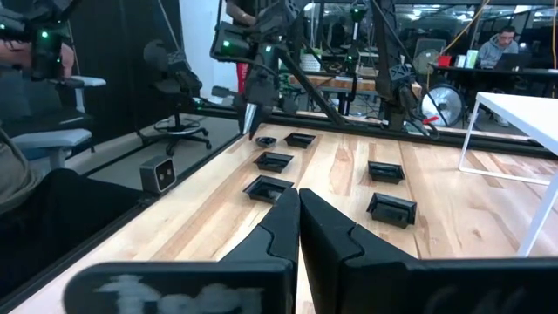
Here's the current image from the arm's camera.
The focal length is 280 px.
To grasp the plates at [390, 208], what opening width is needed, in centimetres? 6.3 centimetres
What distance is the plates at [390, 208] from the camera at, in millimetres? 407 millimetres
